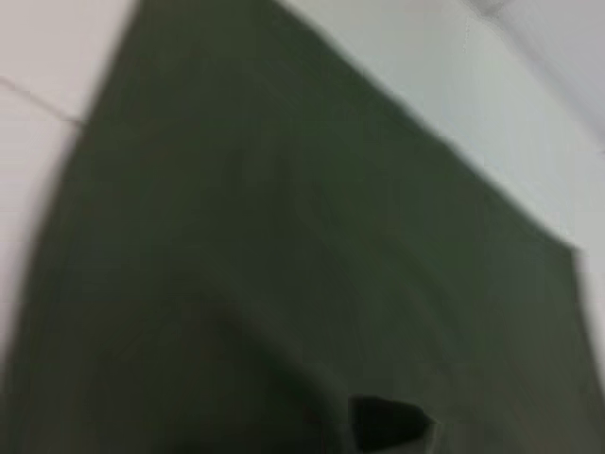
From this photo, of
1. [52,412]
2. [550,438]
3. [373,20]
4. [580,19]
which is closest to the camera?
[52,412]

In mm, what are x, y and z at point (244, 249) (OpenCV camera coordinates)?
(-26, 10, 292)

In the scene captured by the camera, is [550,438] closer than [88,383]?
No

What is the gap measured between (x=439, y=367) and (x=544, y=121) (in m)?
0.521

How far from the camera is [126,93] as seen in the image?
286mm

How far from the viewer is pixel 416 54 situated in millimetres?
560

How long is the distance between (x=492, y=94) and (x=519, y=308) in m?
0.298

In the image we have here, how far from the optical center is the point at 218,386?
247 mm

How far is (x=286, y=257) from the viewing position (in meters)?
0.310

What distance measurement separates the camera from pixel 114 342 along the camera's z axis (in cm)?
22.3

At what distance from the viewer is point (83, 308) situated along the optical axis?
221 mm

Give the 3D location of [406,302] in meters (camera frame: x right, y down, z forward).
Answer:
(0.071, 0.046, 0.368)

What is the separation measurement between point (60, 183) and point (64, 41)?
7.8 centimetres

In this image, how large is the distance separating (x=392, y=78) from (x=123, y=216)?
322 millimetres

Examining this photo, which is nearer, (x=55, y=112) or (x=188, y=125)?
(x=55, y=112)

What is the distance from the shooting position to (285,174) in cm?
34.1

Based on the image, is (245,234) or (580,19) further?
(580,19)

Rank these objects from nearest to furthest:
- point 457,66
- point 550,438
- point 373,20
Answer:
1. point 550,438
2. point 373,20
3. point 457,66

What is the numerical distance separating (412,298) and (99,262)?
0.692 feet

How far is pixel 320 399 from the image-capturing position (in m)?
0.283

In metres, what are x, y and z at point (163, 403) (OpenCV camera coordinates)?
(-0.052, 0.068, 0.226)

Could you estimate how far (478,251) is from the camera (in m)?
0.465

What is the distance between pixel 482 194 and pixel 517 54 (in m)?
0.390
